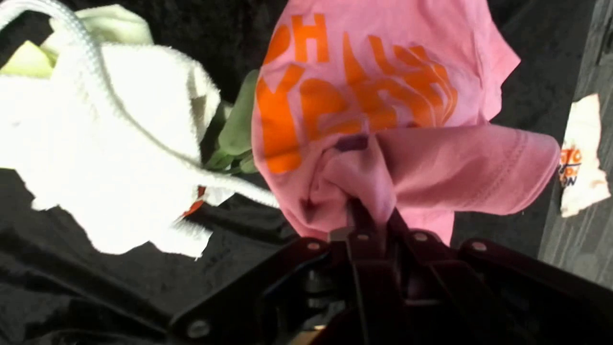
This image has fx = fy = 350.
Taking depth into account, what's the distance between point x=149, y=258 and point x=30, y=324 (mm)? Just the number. 224
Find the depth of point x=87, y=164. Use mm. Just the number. 295
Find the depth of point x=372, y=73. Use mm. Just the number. 197
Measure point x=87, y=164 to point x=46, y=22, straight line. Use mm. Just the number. 152
